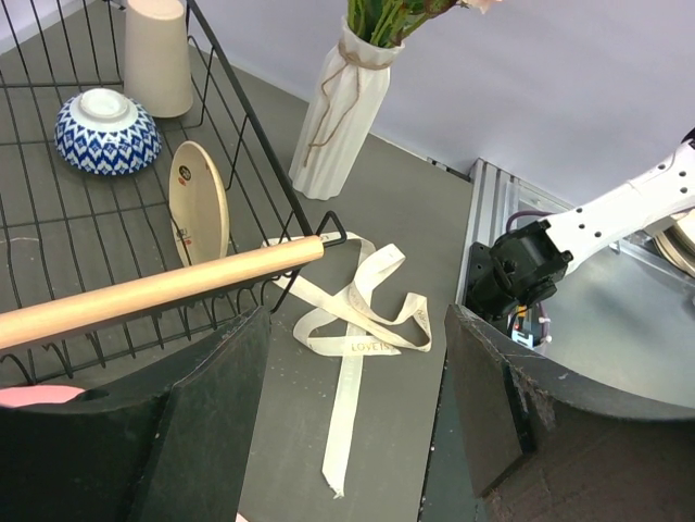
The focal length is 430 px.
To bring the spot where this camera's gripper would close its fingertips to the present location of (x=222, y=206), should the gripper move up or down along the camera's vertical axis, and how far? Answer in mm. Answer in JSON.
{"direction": "up", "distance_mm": 70}

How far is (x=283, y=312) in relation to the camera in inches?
19.85

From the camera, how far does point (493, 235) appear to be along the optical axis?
0.702 metres

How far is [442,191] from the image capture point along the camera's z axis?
2.356 ft

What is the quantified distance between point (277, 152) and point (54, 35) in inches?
13.81

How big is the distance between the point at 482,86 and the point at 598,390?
28.50 inches

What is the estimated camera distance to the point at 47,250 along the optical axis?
436 mm

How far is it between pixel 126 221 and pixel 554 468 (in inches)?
20.30

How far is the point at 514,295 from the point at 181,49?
1.669ft

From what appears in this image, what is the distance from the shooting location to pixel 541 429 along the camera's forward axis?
0.236 ft

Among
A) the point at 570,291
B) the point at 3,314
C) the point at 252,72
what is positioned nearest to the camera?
the point at 3,314

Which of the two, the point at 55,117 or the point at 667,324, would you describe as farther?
the point at 667,324

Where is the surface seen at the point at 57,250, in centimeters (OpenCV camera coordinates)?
(-31.0, -1.2, 44.0)

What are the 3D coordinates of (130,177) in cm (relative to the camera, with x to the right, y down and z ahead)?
(-27.3, -10.3, 51.7)

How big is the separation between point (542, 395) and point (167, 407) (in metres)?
0.065

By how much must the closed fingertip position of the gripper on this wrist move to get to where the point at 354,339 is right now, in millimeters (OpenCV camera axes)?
(1, 75, 366)

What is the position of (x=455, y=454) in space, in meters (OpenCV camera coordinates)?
(0.117, 0.219, 0.481)

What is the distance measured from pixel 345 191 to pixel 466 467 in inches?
15.75

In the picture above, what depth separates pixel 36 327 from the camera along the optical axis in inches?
9.20

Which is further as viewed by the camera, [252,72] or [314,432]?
[252,72]

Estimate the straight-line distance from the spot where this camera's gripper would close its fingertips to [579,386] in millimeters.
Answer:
82

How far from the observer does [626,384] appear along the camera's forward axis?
0.625 m

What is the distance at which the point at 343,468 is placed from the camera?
0.435 metres

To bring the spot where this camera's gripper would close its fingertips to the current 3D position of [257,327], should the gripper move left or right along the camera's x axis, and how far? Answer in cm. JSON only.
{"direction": "left", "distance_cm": 3.1}

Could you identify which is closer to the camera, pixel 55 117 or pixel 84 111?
pixel 84 111

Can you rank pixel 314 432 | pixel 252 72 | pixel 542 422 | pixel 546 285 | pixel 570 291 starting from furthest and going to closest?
pixel 252 72, pixel 570 291, pixel 546 285, pixel 314 432, pixel 542 422

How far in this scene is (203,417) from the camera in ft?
0.294
